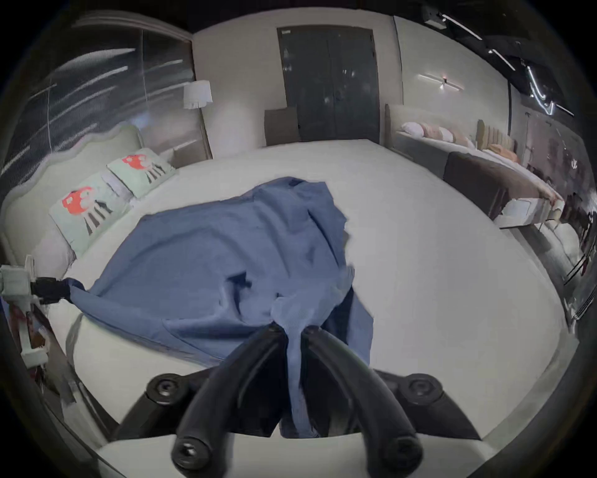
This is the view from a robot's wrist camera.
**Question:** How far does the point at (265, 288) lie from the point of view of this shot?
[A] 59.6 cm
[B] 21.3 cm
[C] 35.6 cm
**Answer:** B

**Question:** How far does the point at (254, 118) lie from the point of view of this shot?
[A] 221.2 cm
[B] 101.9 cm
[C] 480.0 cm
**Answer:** A

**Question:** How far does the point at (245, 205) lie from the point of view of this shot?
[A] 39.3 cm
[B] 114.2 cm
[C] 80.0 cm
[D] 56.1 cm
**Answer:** A

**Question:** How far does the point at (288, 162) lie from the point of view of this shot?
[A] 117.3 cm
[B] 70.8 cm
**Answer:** B

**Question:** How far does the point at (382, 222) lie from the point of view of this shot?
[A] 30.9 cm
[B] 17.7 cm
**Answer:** A

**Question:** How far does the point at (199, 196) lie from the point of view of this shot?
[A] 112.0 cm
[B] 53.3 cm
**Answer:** B

